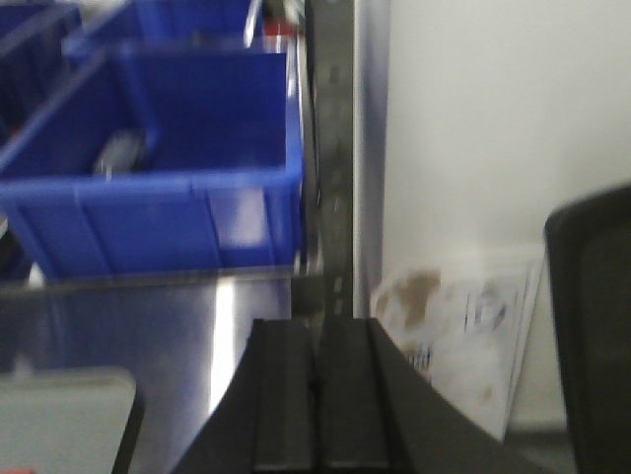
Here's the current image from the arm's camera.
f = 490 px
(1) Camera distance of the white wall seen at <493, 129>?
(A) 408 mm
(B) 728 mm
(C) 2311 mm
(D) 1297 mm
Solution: (B)
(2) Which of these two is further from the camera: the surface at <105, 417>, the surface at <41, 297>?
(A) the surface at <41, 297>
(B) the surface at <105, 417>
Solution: (A)
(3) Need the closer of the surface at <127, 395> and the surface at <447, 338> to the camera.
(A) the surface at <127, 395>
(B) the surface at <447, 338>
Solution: (A)
